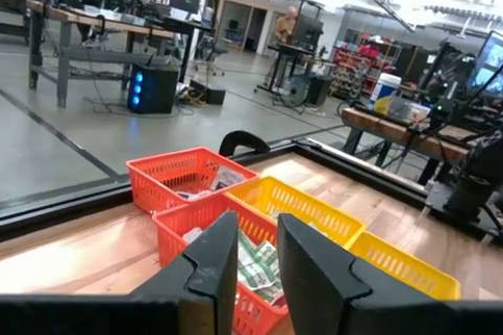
1. If the camera pans steadily, which direction, left or right, keeps the yellow basket at pixel (419, 275) in view the longest?
Right
2. Which side of the image, right or left, is nearer to the yellow basket at pixel (419, 275)?
Right
